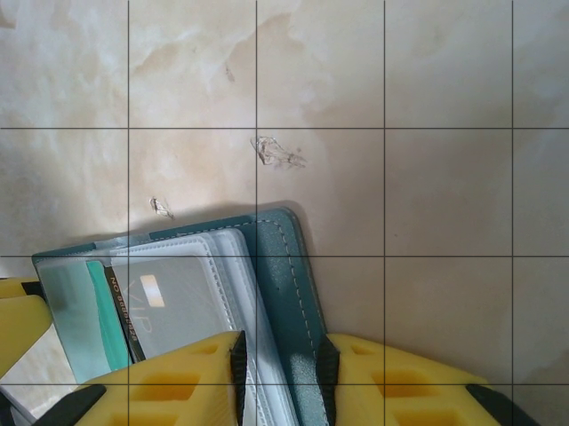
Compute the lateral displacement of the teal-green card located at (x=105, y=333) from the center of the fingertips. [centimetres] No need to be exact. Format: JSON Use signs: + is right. {"right_cm": -7}
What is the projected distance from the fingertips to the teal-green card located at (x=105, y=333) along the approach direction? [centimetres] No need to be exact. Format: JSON {"value_cm": 4}
